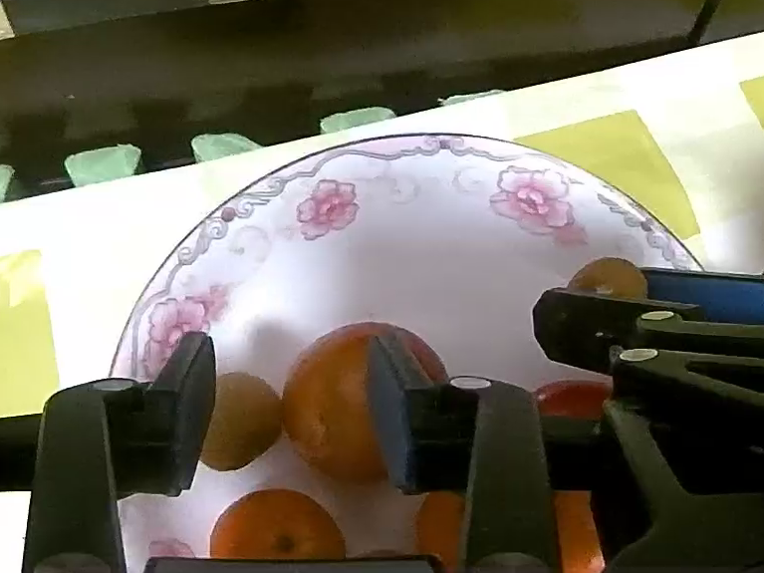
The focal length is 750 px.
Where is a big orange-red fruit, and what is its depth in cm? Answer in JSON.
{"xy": [339, 415], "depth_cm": 17.9}
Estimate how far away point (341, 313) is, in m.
0.217
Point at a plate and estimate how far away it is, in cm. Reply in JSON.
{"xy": [398, 205], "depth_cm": 22.6}
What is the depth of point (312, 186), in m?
0.218
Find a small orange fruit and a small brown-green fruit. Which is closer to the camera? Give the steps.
Small orange fruit: at (279, 524), depth ≈ 16.3 cm
Small brown-green fruit: at (244, 420), depth ≈ 19.4 cm
Compare the depths: 16.3 < 19.4
Closer to the camera: small orange fruit
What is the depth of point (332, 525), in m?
0.168
